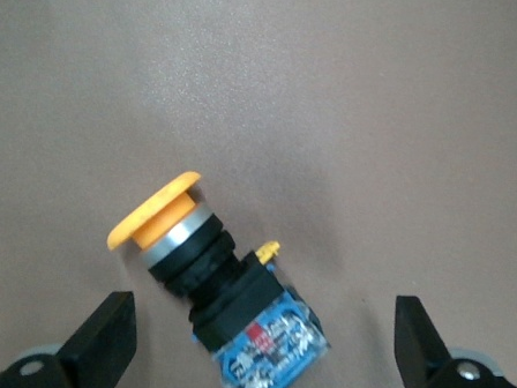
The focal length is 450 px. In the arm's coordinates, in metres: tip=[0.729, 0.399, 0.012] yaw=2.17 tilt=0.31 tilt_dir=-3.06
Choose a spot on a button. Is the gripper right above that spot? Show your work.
Button: pixel (209, 284)
Spot straight below the gripper: (268, 305)
Offset right in the image ≈ -0.022 m
Offset up in the image ≈ 0.011 m
Image right, in the arm's axes = (cos(yaw), sin(yaw)) = (cos(2.17), sin(2.17)) = (-0.564, 0.826)
Image up, in the arm's axes = (-sin(yaw), cos(yaw)) = (-0.826, -0.564)
Move = offset right · image right + offset up · image up = -0.022 · (-0.564, 0.826) + 0.011 · (-0.826, -0.564) = (0.003, -0.024) m
New position = tip + move = (0.729, 0.399) + (0.003, -0.024) = (0.732, 0.375) m
Distance to move = √(0.003² + (-0.024)²) = 0.024 m
Lined up (within 0.02 m)? 0.024 ≥ 0.02, so no
